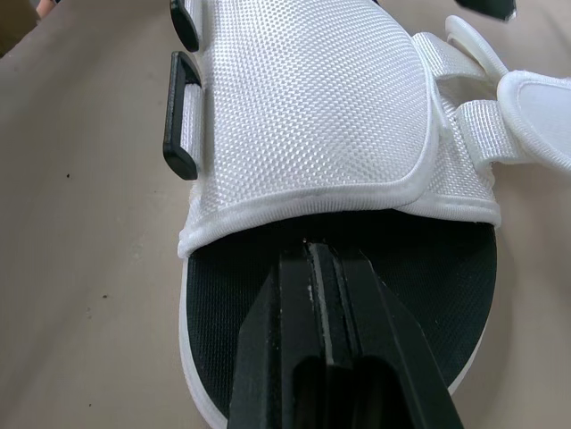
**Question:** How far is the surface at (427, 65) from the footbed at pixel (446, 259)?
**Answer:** 0.068 m.

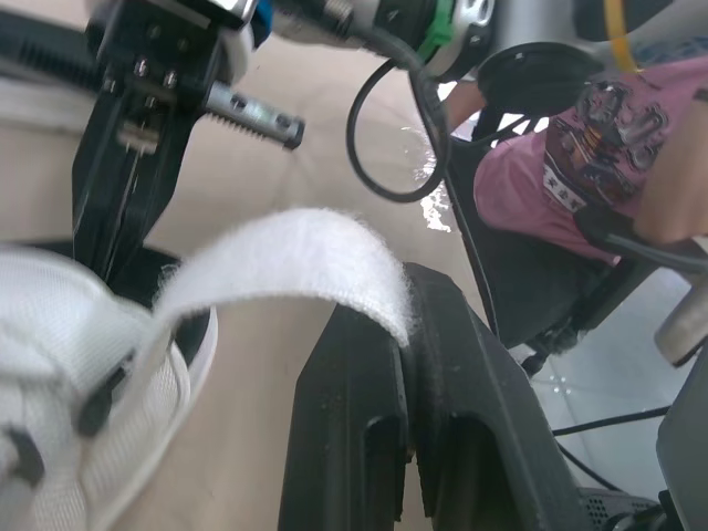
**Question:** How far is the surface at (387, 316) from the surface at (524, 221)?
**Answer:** 0.865 m.

